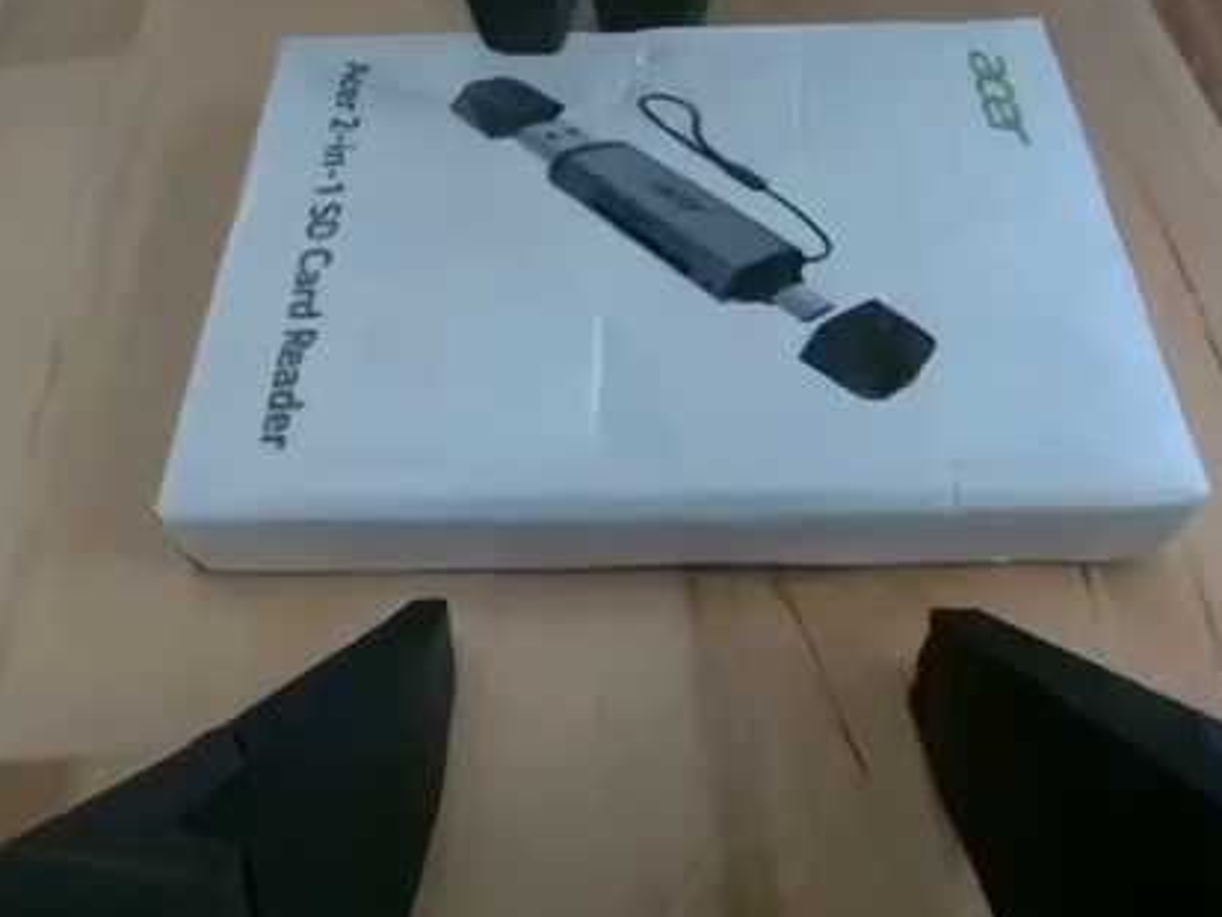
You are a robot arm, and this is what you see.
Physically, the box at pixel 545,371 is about 10.9 centimeters in length.
